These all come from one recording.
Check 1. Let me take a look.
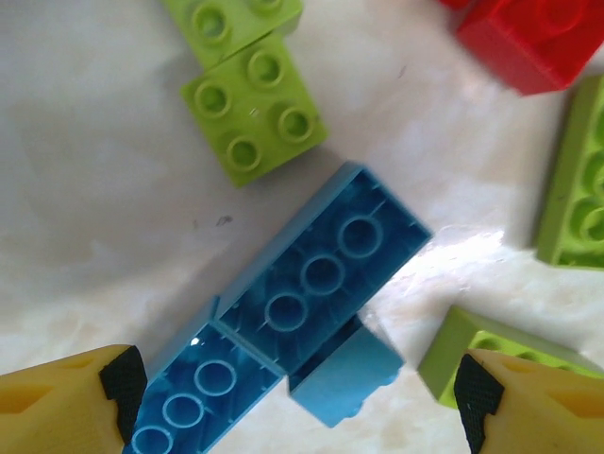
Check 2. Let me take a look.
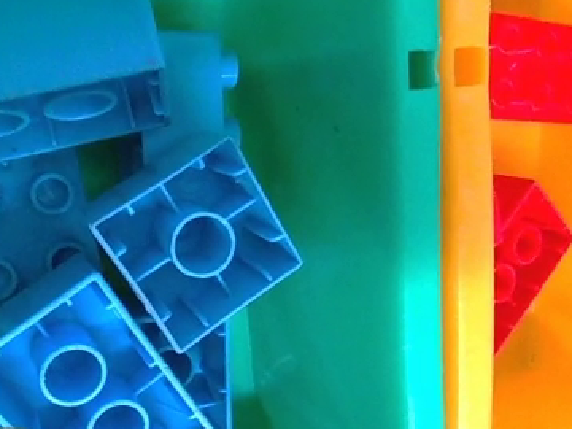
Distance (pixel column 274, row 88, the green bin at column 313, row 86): 0.7 in.
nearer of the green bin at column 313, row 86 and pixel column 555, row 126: The green bin at column 313, row 86.
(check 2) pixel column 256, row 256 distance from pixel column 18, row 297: 2.0 in.
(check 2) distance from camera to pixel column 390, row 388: 5.1 in.
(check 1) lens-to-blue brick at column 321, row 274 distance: 4.6 in.
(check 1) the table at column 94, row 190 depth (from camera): 4.8 in.
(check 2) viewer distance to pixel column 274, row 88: 6.0 in.
